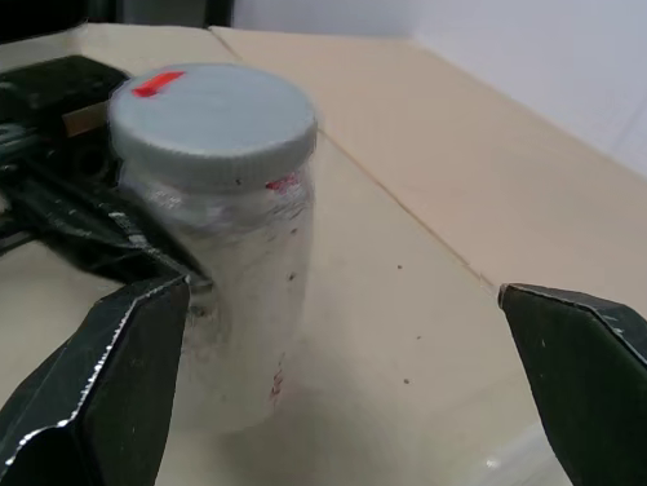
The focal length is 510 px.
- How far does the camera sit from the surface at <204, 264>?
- Estimated at 5.3 in.
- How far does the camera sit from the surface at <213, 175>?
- Estimated at 4.5 in.
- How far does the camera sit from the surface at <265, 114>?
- Estimated at 4.9 in.
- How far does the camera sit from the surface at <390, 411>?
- Estimated at 10.5 in.
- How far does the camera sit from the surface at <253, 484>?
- Estimated at 8.5 in.
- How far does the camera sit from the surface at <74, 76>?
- Estimated at 6.2 in.
